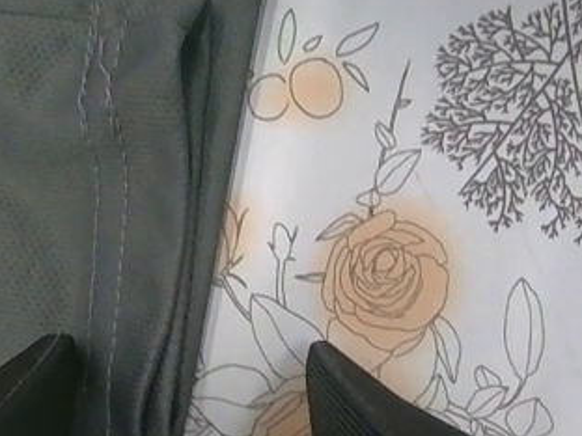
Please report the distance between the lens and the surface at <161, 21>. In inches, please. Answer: 6.0 in
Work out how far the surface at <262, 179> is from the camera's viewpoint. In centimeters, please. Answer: 15.5 cm
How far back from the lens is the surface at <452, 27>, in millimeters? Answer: 161 mm
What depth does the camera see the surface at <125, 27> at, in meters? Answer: 0.153 m
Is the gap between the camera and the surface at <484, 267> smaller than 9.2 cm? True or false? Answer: false
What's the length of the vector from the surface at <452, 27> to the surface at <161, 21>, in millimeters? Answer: 61 mm
